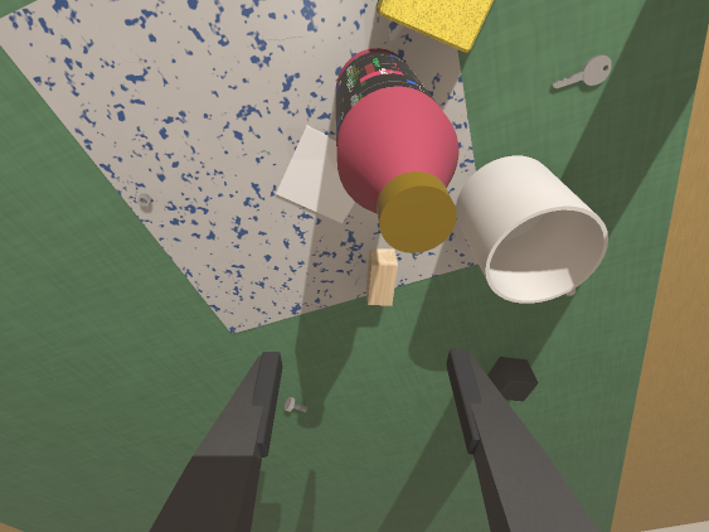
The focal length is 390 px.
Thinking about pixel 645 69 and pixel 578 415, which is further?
pixel 578 415

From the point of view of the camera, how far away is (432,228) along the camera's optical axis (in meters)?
0.153

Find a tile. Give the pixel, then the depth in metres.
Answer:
[316,177], 0.343 metres

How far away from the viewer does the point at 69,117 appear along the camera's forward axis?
0.307m

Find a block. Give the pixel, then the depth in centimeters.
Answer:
[380, 276], 38.2 centimeters

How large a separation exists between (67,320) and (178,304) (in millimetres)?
130

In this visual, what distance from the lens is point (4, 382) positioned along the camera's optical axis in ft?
1.628

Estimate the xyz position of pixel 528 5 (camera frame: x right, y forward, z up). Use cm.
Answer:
(12.2, 27.7, 18.2)

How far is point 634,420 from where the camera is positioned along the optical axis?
2.254 m

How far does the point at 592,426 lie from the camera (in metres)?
0.630

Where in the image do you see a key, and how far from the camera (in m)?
(588,72), 0.302 m

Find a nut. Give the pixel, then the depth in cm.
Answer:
(142, 202), 34.9 cm

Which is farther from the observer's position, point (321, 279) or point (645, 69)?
point (321, 279)

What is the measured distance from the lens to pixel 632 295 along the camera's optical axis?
45.3 centimetres

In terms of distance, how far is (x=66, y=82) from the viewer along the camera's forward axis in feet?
0.958

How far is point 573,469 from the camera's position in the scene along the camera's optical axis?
722mm

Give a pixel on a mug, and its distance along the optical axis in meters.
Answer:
(537, 243), 0.367 meters

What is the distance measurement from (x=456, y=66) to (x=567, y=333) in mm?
359

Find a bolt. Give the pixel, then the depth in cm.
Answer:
(292, 404), 53.0 cm

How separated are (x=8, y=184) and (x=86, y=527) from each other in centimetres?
79.4

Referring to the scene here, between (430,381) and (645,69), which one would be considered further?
(430,381)

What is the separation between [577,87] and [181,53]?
0.303 m

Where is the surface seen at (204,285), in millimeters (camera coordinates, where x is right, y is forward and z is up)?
(-160, 414, -21)
